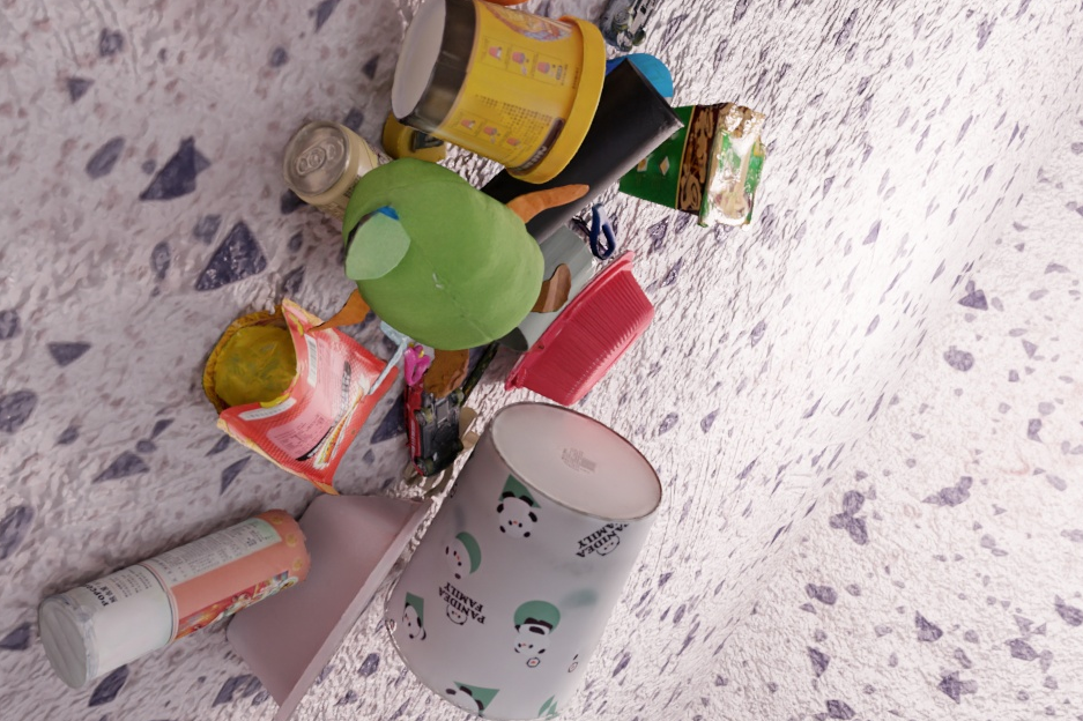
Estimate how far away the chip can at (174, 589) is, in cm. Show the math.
Edge pixels: (45, 654), (301, 530)
Physical size across the line of sight ≈ 22.8 cm
Size in the image = √((301 - 45)² + (654 - 530)²) = 284 px
Focal length ≈ 1060 px
Depth = focal length · physical size / size in the image = 1060 · 22.8 / 284 = 85.1 cm
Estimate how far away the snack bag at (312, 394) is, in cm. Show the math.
Edge pixels: (210, 370), (350, 445)
Physical size across the line of sight ≈ 12.7 cm
Size in the image = √((350 - 210)² + (445 - 370)²) = 159 px
Depth = focal length · physical size / size in the image = 1060 · 12.7 / 159 = 84.7 cm
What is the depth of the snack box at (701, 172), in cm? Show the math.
Edge pixels: (620, 180), (760, 180)
Physical size across the line of sight ≈ 13.5 cm
Size in the image = 760 - 620 = 140 px
Depth = focal length · physical size / size in the image = 1060 · 13.5 / 140 = 102.2 cm
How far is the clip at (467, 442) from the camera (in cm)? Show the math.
Edge pixels: (477, 413), (407, 486)
Physical size across the line of sight ≈ 10.4 cm
Size in the image = √((477 - 407)² + (486 - 413)²) = 101 px
Depth = focal length · physical size / size in the image = 1060 · 10.4 / 101 = 109.1 cm
